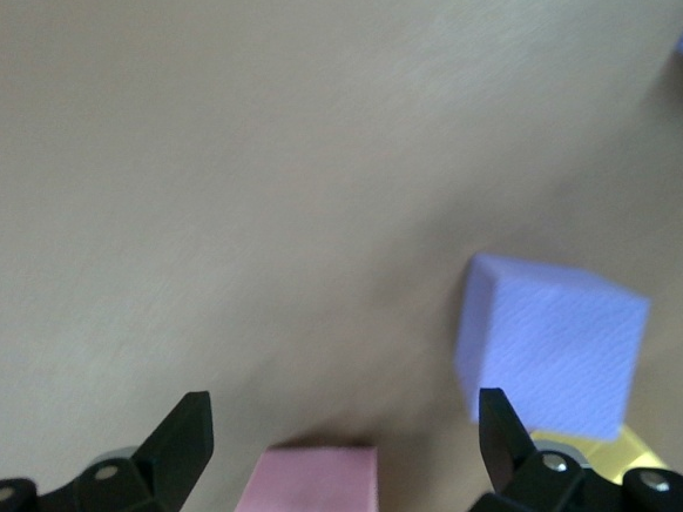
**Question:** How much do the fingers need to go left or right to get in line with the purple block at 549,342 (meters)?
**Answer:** 0.080 m to the right.

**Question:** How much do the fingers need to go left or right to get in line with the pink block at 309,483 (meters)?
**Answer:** 0.022 m to the left.

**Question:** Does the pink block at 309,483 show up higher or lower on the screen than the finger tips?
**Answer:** Lower.

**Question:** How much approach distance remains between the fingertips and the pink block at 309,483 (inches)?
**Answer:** Around 2.1 in.

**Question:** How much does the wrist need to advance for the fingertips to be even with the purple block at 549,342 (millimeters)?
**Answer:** Around 18 mm.

